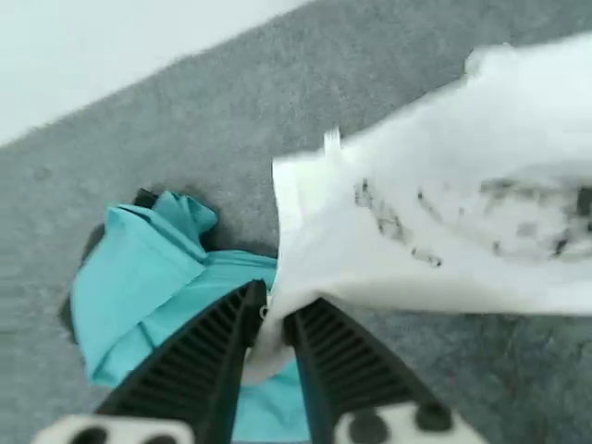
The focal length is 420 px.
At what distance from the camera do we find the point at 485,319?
0.303 metres

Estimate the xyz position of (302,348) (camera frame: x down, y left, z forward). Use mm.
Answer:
(31, -2, 102)

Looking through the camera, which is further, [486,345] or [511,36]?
[511,36]

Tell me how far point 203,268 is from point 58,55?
26.4cm

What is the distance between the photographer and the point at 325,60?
388 mm

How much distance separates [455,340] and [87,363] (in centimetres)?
27.3

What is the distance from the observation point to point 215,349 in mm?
100

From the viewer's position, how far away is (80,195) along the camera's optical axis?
1.379 feet

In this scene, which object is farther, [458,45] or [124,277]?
[458,45]

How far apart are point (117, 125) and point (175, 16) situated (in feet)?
0.402

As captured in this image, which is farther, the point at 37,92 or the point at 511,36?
the point at 37,92

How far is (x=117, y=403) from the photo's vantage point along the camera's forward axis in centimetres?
8.1

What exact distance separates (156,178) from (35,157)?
5.99 inches

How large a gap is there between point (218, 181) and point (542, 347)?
0.288 meters

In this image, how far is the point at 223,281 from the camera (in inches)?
12.21

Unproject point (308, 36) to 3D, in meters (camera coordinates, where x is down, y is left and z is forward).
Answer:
(-0.177, -0.014, 0.399)

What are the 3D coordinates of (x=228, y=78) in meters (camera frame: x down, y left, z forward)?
(-0.142, 0.065, 0.411)

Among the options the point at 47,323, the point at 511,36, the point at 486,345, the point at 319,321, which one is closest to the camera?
the point at 319,321

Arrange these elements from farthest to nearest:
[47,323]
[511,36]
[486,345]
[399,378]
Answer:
[47,323] > [511,36] > [486,345] > [399,378]

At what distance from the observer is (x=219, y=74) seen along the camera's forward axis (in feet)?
1.359

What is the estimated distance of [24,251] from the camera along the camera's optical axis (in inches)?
16.57

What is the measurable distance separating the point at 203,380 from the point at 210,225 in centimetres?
27.9

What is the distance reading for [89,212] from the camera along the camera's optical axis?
413mm
